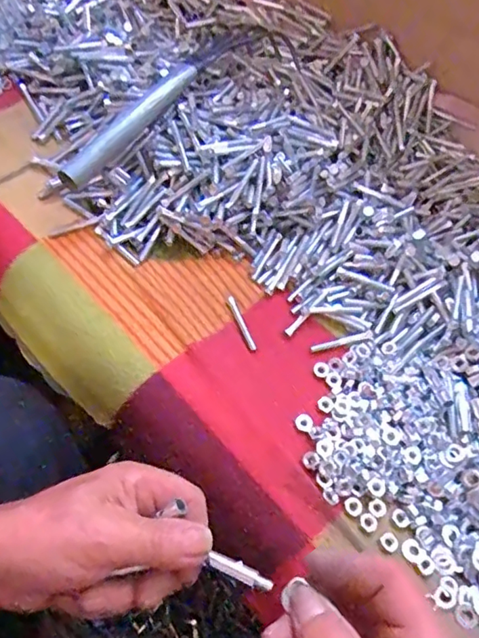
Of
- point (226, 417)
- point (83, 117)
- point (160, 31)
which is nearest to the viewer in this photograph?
point (226, 417)

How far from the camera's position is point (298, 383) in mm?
467

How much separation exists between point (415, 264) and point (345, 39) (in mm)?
304

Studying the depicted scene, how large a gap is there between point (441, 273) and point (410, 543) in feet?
0.778

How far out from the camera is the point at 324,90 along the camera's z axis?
1.983ft

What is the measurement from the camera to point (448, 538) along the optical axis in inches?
16.07

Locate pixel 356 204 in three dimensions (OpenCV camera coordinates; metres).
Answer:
(0.115, -0.112, 0.521)

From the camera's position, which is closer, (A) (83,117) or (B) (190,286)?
(B) (190,286)

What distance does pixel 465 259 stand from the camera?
1.619 feet

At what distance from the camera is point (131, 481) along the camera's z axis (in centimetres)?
32.1

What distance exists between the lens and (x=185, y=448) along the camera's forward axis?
0.434 meters

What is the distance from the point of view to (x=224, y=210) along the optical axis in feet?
1.679

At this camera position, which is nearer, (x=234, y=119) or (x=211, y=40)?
(x=234, y=119)

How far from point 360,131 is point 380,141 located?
0.029 meters

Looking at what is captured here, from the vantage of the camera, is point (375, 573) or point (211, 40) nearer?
point (375, 573)

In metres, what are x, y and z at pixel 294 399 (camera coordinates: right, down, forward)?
(0.047, 0.070, 0.456)

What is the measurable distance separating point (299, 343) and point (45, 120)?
363 mm

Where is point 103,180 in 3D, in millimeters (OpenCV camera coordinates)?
(-134, -137, 528)

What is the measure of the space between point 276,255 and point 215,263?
62mm

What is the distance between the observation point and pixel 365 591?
28.1cm

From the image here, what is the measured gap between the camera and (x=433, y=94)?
605 millimetres

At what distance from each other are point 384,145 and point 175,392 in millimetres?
367

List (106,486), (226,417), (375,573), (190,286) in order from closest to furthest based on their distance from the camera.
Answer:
(375,573)
(106,486)
(226,417)
(190,286)
